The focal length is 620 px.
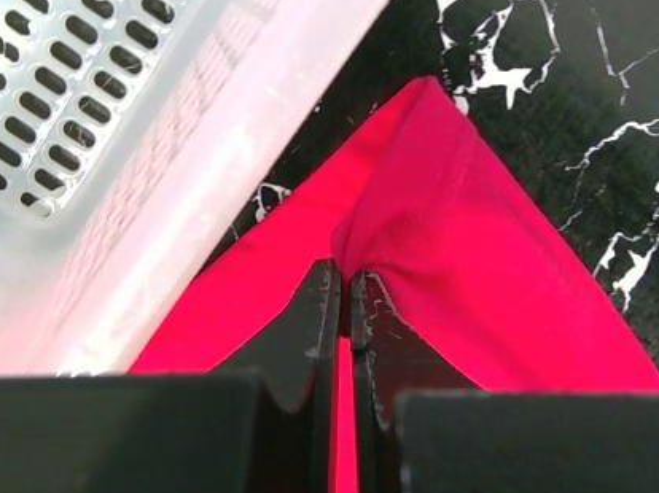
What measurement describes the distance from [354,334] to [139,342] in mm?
40

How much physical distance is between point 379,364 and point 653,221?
174 millimetres

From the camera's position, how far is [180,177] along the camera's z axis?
0.11 m

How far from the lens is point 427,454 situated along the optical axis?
3.2 centimetres

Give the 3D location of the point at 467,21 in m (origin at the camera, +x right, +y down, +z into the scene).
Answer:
(0.045, -0.074, 0.198)

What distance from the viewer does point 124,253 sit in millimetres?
112

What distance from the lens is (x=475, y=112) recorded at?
0.21 metres

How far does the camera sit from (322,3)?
98 millimetres

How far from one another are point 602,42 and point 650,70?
0.066 ft

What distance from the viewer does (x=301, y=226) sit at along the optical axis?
204 millimetres

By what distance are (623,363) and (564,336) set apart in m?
0.03

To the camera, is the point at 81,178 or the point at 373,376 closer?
the point at 373,376

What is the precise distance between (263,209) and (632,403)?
0.19m

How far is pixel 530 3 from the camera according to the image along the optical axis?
0.20 metres

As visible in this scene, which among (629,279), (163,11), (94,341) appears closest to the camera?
(94,341)

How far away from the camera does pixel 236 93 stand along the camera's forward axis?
0.336ft

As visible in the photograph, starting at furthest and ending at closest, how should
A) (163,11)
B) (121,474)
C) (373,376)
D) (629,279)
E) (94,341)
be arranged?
1. (629,279)
2. (163,11)
3. (94,341)
4. (373,376)
5. (121,474)

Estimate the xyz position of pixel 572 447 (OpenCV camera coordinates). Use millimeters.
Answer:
(12, 10, 32)

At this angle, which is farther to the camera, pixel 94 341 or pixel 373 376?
pixel 94 341

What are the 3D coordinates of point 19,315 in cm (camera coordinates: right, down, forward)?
(-9.1, 2.0, 18.8)

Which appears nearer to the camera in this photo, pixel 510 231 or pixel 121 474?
pixel 121 474

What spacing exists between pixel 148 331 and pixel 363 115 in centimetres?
11.8

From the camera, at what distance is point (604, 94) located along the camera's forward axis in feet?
0.68
